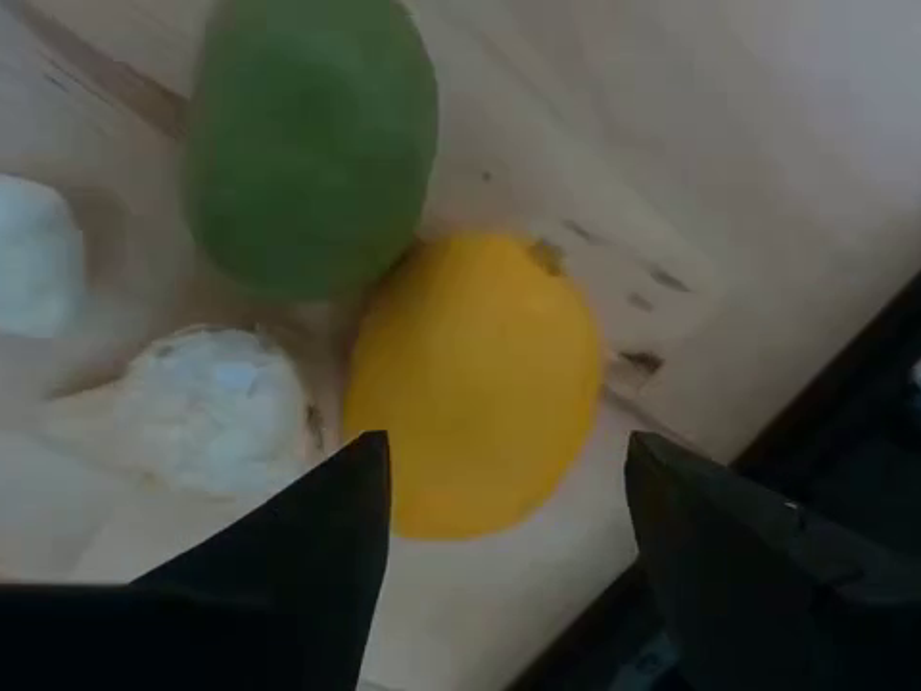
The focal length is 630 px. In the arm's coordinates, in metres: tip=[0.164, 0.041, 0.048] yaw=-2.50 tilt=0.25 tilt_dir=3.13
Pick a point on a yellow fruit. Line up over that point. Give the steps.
Yellow fruit: at (474, 384)
Going straight down, the gripper lands at: (496, 407)
Gap right in the image ≈ -0.004 m
Gap up in the image ≈ 0.005 m
Image right, in the arm's axes = (cos(yaw), sin(yaw)) = (cos(-2.50), sin(-2.50)) = (-0.801, -0.598)
Image up, in the arm's axes = (-sin(yaw), cos(yaw)) = (0.598, -0.801)
Move = gap right * image right + gap up * image up = -0.004 * (-0.801, -0.598) + 0.005 * (0.598, -0.801) = (0.006, -0.002) m
Target = tip + move = (0.164, 0.041) + (0.006, -0.002) = (0.170, 0.039) m
Length of the move = sqrt(0.006^2 + (-0.002)^2) = 0.006 m
Lined up before the move (within 0.02 m)? 0.006 < 0.02, so yes
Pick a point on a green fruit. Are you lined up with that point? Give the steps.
Green fruit: at (309, 141)
Going straight down, the gripper lands at: (496, 407)
Gap right in the image ≈ -0.030 m
Gap up in the image ≈ 0.049 m
Image right, in the arm's axes = (cos(yaw), sin(yaw)) = (cos(-2.50), sin(-2.50)) = (-0.801, -0.598)
Image up, in the arm's axes = (-sin(yaw), cos(yaw)) = (0.598, -0.801)
Move = gap right * image right + gap up * image up = -0.030 * (-0.801, -0.598) + 0.049 * (0.598, -0.801) = (0.053, -0.021) m
Target = tip + move = (0.164, 0.041) + (0.053, -0.021) = (0.217, 0.020) m
Length of the move = sqrt(0.053^2 + (-0.021)^2) = 0.057 m
Lined up (within 0.02 m)? 0.057 >= 0.02, so no
